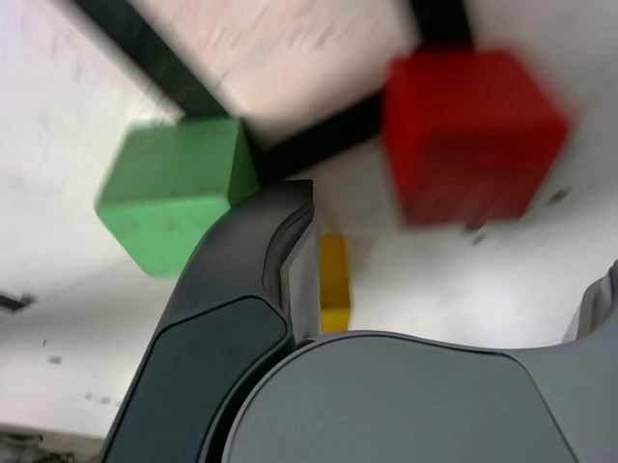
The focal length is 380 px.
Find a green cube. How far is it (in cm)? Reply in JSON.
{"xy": [179, 176], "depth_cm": 11.6}
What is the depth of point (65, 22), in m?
0.105
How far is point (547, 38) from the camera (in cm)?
11.6
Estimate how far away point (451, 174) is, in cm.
10.4
